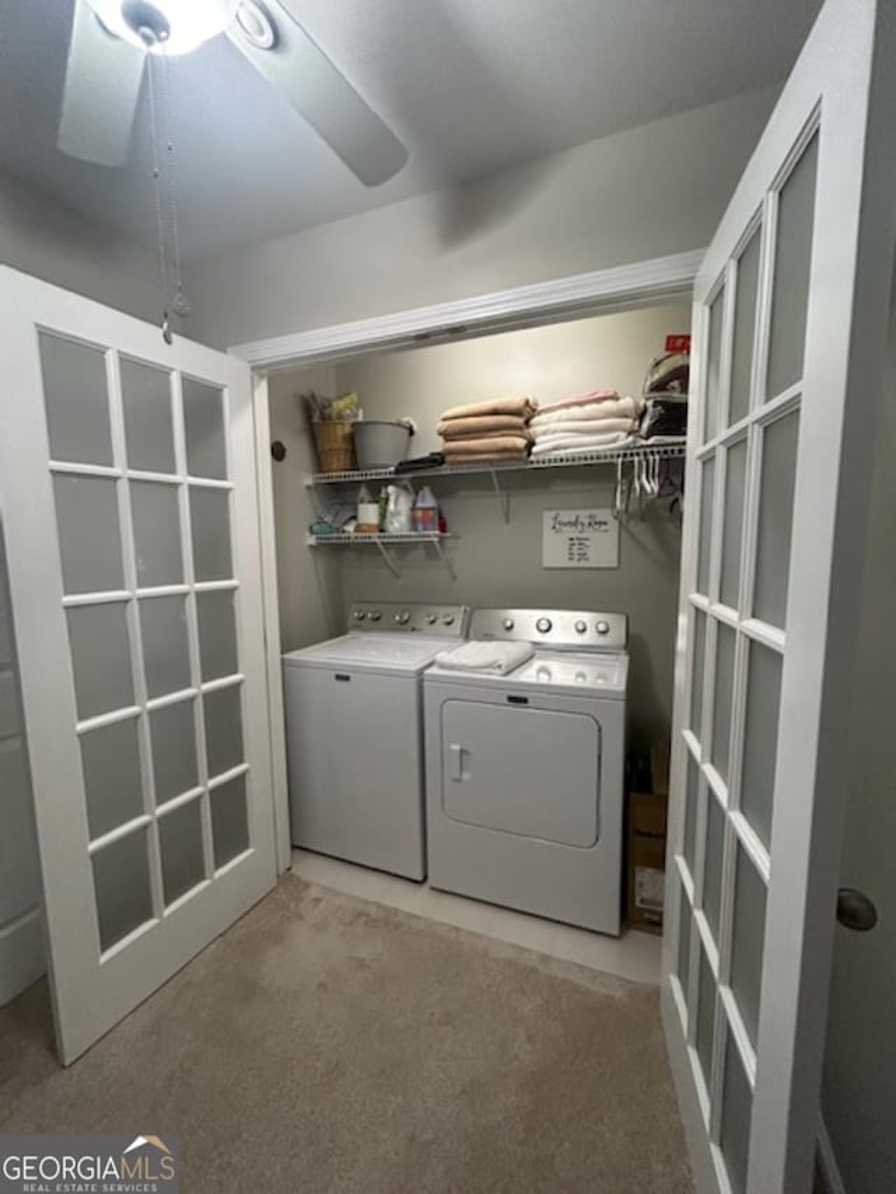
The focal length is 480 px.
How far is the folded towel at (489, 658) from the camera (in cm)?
190.5
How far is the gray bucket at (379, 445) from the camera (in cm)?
236.3
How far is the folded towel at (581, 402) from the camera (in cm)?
191.7
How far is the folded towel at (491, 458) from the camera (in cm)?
205.9
